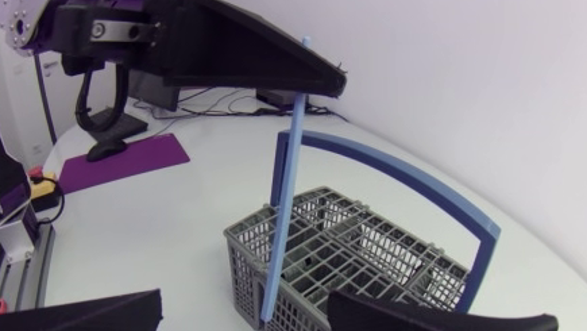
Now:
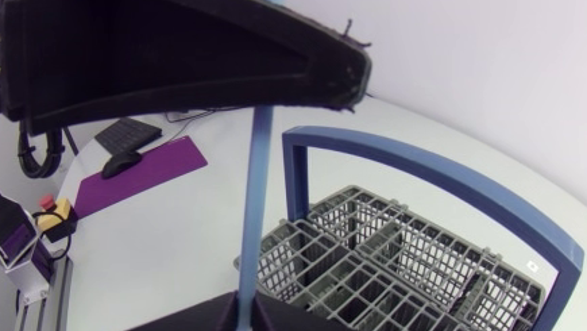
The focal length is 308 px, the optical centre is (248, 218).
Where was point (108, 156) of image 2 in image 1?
[93, 141]
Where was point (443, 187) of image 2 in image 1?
[395, 177]
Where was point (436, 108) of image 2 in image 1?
[406, 139]
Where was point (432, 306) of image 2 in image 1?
[384, 276]
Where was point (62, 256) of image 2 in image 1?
[49, 223]
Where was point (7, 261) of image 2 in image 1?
[0, 217]
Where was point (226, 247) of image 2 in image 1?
[204, 233]
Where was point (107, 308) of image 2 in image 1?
[89, 275]
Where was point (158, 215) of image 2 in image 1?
[141, 199]
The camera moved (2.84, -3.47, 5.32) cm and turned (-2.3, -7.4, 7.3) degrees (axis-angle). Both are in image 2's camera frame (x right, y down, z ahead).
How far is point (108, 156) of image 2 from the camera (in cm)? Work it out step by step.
Same point in image 1: (93, 141)
Lens distortion: too large to triangulate
Depth ≈ 94.0 cm
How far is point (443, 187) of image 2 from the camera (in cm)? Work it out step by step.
Same point in image 1: (395, 177)
Lens distortion: too large to triangulate
Depth ≈ 12.1 cm
